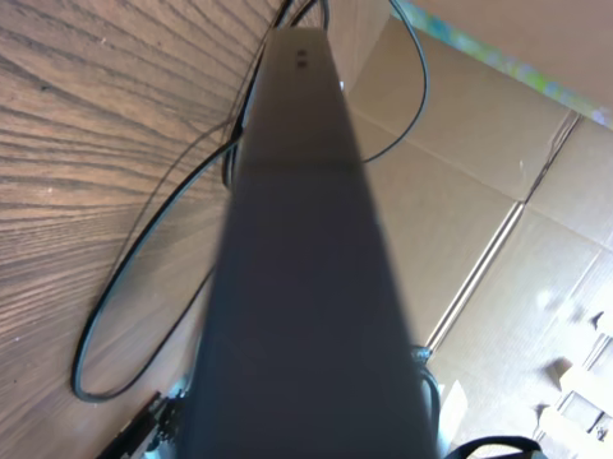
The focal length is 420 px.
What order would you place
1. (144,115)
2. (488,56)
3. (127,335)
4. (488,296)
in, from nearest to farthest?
(144,115) → (127,335) → (488,56) → (488,296)

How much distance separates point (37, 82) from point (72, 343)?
0.168 metres

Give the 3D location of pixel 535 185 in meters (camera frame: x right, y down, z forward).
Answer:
(0.505, -0.097, 0.920)

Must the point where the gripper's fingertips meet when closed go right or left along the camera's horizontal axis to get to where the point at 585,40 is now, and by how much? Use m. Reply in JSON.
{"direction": "right", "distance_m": 0.445}

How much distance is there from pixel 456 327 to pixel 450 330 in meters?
0.017

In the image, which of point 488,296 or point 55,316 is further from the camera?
point 488,296

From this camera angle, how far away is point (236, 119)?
29.8 centimetres

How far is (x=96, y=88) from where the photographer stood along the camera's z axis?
14.4 cm

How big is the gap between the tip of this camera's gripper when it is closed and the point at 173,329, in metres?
0.401

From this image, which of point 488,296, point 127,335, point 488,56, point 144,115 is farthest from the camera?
point 488,296

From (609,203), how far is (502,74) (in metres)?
0.366

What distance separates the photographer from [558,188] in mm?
916

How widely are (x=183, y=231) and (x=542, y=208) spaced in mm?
865

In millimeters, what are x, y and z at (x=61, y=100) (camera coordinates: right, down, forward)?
(-79, -42, 132)

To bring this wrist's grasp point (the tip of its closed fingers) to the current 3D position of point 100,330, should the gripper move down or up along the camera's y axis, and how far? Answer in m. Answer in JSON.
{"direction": "down", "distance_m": 0.031}

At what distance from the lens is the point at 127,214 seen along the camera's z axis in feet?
0.711

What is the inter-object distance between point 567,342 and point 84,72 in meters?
1.100

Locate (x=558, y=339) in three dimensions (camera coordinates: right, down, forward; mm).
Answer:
(576, 253, 952)

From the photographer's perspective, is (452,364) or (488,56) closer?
(488,56)

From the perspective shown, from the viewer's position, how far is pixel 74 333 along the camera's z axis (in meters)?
0.229

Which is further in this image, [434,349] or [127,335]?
[434,349]

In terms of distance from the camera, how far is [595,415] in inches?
37.77

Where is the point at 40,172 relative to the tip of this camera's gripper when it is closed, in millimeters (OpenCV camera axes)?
(-88, -53, 44)

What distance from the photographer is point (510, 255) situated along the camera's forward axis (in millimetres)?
942

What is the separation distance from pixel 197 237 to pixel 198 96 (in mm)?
166

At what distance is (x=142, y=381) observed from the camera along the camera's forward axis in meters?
0.445

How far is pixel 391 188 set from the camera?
3.126ft
